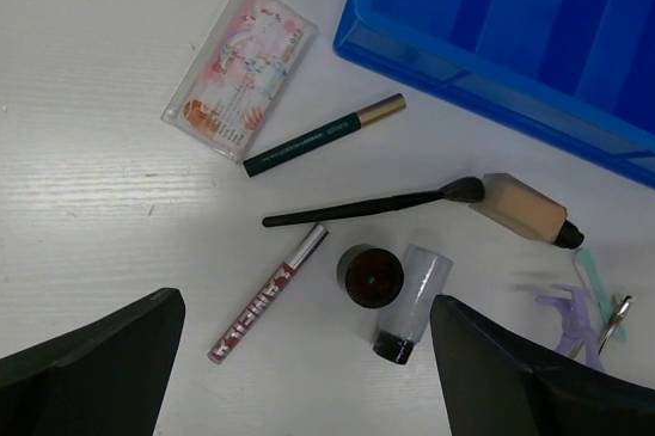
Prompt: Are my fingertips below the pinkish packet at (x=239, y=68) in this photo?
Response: yes

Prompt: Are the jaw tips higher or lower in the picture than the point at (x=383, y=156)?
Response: lower

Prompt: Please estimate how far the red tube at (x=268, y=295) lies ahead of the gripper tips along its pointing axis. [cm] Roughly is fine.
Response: 12 cm

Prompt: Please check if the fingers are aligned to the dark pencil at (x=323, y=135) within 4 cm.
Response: no

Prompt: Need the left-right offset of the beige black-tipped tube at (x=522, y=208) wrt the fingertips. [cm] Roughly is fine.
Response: 16 cm right

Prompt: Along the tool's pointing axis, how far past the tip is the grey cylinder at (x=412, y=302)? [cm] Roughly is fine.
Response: 11 cm

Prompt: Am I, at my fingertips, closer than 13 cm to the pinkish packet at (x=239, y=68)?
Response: no

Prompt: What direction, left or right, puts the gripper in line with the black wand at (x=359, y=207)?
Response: right

